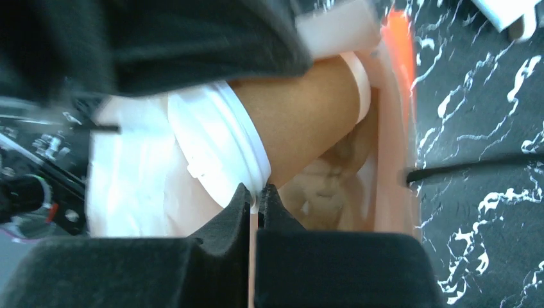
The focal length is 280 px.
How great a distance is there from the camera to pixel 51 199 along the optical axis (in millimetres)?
473

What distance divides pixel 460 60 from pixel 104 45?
1.226 ft

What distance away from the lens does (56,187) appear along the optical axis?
0.470m

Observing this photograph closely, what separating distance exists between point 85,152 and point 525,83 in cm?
61.4

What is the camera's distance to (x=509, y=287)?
1.083 ft

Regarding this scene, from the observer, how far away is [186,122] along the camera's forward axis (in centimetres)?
14.8

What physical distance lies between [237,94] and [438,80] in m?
0.296

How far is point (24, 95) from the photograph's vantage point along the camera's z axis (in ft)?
0.238

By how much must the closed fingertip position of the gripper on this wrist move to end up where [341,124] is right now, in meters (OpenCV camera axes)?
(0.050, -0.037, 0.020)

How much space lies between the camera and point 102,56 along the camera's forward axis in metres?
0.074

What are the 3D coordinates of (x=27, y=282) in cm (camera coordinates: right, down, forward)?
(-2.6, 1.4, 3.0)

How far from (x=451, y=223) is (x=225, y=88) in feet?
1.109

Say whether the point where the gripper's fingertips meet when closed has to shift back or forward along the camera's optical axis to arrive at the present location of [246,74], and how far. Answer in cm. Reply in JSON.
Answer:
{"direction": "back", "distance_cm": 3.8}

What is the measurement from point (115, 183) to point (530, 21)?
1.822 ft

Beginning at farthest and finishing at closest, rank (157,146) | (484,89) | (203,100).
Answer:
(157,146), (484,89), (203,100)

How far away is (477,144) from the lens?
12.82 inches

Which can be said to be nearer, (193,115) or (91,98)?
(193,115)

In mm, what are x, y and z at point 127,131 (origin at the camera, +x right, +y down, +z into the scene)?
(-215, -37, 412)

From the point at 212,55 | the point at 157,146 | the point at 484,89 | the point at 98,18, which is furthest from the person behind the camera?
the point at 157,146

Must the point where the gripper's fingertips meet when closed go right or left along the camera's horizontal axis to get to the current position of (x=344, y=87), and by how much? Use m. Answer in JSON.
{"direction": "right", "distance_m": 0.049}

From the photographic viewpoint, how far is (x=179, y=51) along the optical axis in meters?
0.086

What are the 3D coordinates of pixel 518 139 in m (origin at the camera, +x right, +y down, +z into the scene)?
(0.282, -0.020, 0.316)

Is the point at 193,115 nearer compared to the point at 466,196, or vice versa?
the point at 193,115

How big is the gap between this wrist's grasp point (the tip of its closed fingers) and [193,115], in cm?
5.1

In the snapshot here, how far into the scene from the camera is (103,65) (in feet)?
0.254

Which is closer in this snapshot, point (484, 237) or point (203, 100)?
point (203, 100)
